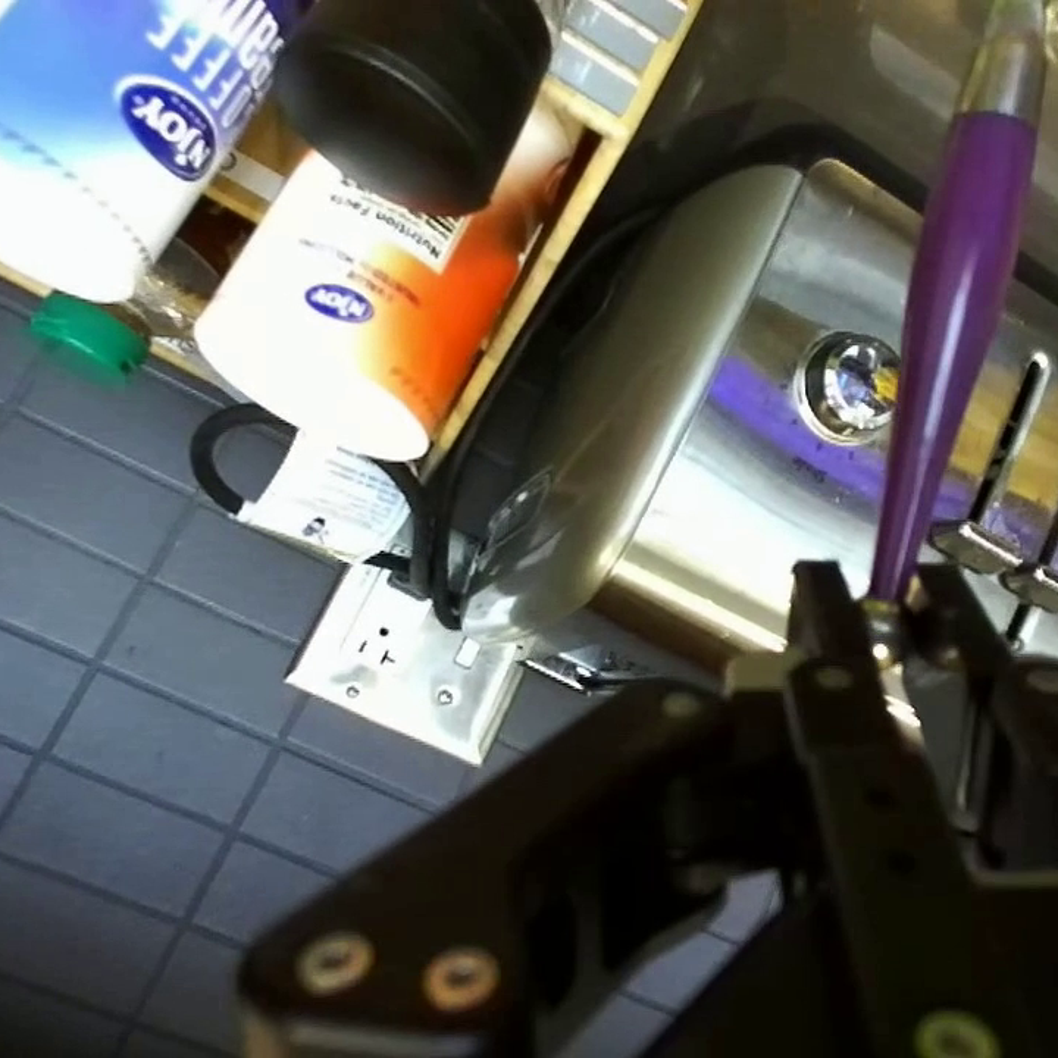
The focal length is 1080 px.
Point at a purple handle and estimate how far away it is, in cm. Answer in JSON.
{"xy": [979, 196], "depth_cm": 13.4}
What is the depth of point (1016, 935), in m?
0.09
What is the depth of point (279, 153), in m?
0.37
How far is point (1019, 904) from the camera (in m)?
0.09
